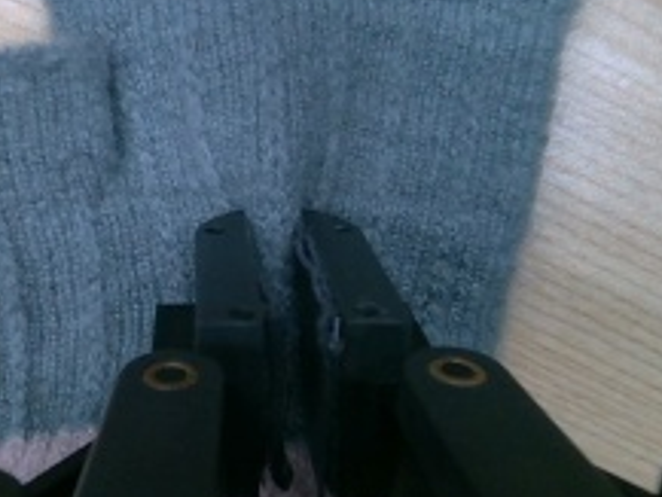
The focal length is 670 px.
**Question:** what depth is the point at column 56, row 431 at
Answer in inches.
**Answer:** 3.7 in.

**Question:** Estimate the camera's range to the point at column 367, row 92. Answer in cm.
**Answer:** 10.1 cm.

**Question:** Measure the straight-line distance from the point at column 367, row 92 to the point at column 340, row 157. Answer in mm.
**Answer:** 10 mm.

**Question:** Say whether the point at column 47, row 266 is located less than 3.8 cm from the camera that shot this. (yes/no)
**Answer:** No.

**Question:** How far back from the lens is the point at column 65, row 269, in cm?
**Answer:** 9.2 cm.

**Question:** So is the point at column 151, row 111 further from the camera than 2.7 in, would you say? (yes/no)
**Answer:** Yes.

